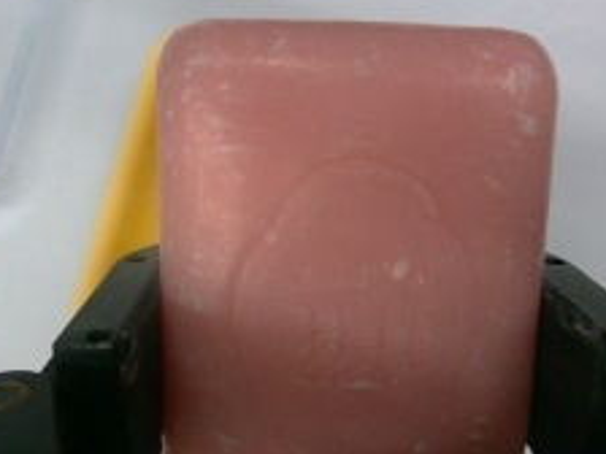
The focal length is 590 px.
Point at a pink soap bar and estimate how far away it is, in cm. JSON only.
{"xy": [355, 133], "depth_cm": 6.7}
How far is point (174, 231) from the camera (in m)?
0.07
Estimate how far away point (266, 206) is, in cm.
6.8
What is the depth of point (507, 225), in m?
0.07
